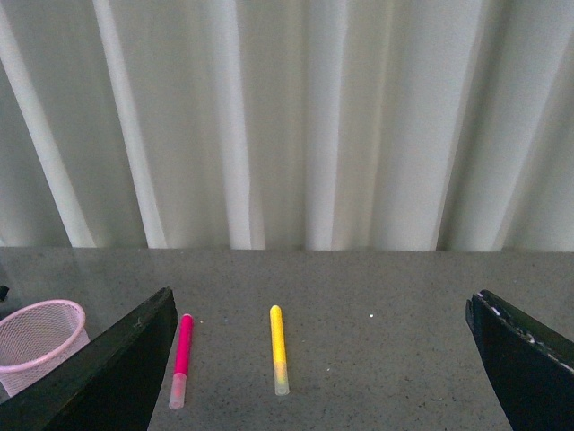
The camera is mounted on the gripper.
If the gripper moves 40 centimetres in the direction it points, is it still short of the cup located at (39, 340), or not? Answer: no
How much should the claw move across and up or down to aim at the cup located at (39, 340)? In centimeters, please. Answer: left 27.9 centimetres / down 23.8 centimetres
